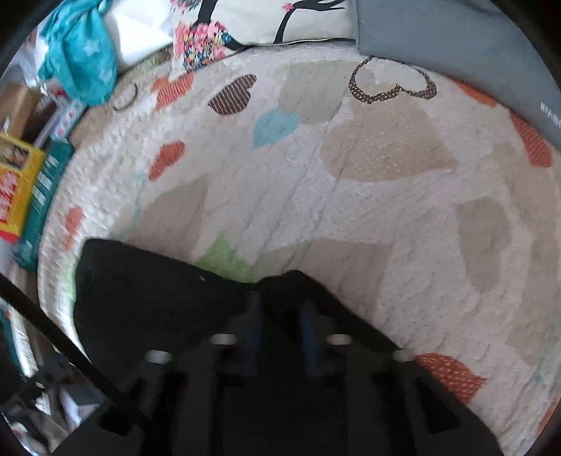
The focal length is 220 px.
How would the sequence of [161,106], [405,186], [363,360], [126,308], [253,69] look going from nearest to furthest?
1. [363,360]
2. [405,186]
3. [126,308]
4. [253,69]
5. [161,106]

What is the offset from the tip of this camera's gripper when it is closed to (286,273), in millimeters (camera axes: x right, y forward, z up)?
(5, 13, 15)

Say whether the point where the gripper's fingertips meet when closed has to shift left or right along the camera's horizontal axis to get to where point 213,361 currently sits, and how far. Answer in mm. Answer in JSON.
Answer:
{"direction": "left", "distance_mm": 23}

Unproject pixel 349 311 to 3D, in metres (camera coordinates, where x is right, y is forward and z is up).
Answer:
(0.043, 0.119, -0.042)

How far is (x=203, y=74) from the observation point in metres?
0.270

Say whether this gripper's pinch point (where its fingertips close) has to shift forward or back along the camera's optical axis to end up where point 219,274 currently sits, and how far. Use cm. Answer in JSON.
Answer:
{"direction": "forward", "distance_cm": 3.2}

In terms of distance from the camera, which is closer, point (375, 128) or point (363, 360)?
point (363, 360)

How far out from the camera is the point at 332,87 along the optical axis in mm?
186

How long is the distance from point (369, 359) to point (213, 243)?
144mm

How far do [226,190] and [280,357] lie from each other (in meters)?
0.145

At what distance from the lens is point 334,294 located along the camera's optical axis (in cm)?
12.8

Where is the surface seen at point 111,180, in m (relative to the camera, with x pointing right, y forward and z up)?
(-0.278, 0.270, 0.102)

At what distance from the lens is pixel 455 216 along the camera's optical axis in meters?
0.112

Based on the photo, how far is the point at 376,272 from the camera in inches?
4.81

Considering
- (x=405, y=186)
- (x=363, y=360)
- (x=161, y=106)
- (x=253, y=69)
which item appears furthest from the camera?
(x=161, y=106)

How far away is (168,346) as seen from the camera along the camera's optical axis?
13.5 centimetres

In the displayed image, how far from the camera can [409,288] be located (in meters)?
0.113

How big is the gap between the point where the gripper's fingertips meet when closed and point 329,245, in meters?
0.049

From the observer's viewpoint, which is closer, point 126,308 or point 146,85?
point 126,308

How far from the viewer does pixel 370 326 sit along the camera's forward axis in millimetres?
112

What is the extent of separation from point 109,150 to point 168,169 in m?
0.228

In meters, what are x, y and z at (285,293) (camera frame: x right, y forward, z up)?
(0.005, 0.126, -0.031)

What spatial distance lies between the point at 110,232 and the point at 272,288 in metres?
0.252

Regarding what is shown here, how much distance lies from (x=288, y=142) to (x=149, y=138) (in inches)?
9.54

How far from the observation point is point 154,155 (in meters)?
0.249

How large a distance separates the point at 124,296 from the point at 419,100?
34.3 centimetres

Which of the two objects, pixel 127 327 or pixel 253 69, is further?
pixel 253 69
